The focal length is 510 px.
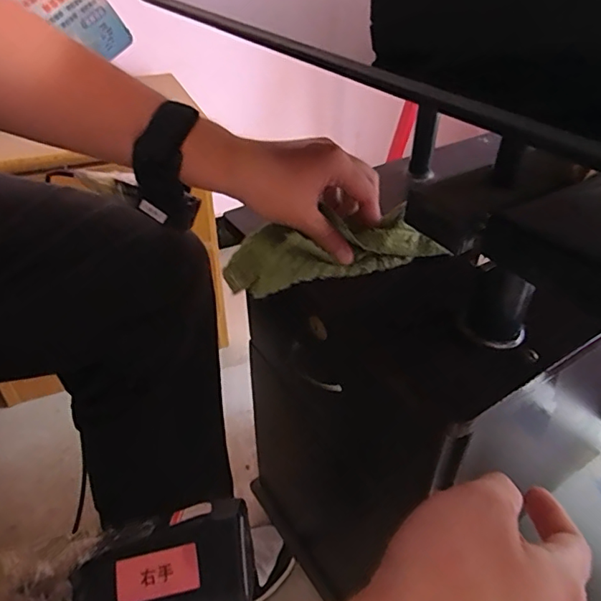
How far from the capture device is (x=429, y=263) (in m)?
0.515

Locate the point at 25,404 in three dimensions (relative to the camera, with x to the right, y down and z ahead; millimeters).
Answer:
(-533, 201, 979)

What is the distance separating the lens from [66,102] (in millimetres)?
362

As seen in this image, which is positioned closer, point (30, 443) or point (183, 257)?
point (183, 257)

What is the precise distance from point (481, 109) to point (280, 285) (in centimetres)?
26.9

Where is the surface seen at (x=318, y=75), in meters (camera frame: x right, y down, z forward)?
(0.041, -0.523, 1.176)

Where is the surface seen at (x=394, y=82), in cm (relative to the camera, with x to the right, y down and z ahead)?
(3.6, -8.3, 19.3)

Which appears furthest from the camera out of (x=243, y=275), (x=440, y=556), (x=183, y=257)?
(x=183, y=257)

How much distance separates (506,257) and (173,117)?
286 millimetres

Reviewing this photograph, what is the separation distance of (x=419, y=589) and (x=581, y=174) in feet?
0.757

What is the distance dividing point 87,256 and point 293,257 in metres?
0.207

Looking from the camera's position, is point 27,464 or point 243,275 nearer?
point 243,275

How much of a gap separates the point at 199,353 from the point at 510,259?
417 mm

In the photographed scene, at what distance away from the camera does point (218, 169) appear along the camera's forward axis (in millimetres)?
395

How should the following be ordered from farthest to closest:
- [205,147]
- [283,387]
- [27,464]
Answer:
[27,464] → [283,387] → [205,147]

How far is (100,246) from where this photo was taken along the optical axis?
49.1 centimetres

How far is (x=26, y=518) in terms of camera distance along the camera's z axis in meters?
0.823

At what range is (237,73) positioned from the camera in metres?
1.235

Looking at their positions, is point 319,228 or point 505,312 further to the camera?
point 319,228

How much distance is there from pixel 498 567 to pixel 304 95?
1180 millimetres

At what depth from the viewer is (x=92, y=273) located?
0.491 m

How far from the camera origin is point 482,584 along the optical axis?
17.9 centimetres

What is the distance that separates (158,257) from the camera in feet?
1.719
